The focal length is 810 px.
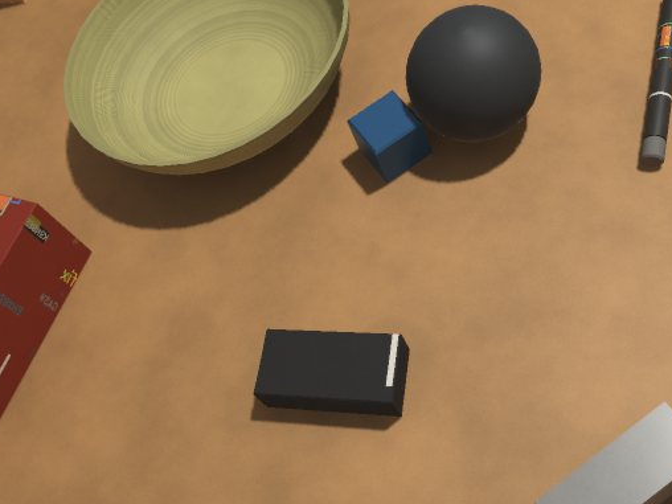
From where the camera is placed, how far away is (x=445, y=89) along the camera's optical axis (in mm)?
422

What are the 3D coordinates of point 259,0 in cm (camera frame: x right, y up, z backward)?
(-5.3, 17.4, -56.3)

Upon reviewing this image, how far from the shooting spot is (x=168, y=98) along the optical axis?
21.85 inches

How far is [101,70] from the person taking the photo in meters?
0.549

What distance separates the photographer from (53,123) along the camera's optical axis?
582mm

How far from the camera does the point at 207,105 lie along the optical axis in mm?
543

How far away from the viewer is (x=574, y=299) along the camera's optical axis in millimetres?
412

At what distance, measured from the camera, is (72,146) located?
0.566 meters

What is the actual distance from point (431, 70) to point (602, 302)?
14.7 centimetres

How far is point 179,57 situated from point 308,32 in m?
0.098

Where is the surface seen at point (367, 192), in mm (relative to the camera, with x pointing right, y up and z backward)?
(18, 35, -479)

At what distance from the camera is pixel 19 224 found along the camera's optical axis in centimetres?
46.0
